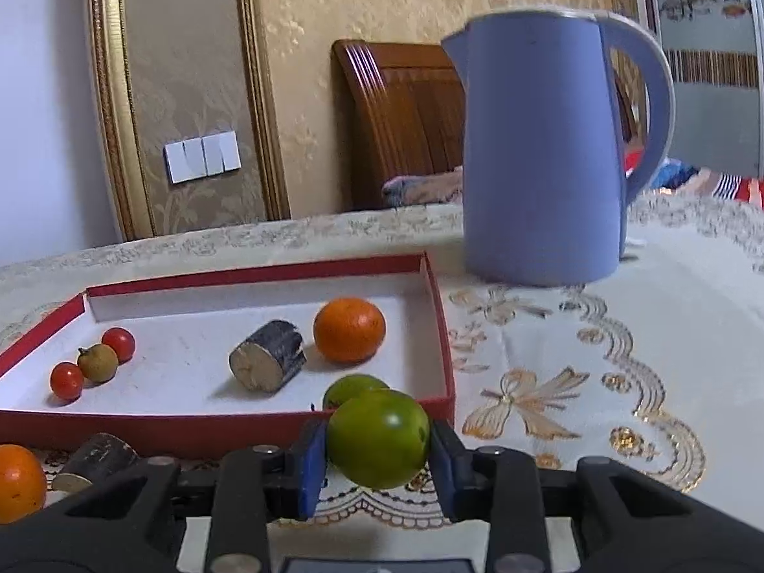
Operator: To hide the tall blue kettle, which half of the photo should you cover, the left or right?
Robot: right
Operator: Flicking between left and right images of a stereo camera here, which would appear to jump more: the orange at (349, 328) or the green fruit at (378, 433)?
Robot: the green fruit
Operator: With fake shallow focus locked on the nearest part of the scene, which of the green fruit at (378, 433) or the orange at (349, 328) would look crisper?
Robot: the green fruit
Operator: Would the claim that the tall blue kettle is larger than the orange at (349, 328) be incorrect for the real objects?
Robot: no
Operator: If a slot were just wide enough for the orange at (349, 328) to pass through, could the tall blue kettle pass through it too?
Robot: no
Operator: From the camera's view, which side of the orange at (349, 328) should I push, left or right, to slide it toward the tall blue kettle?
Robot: left
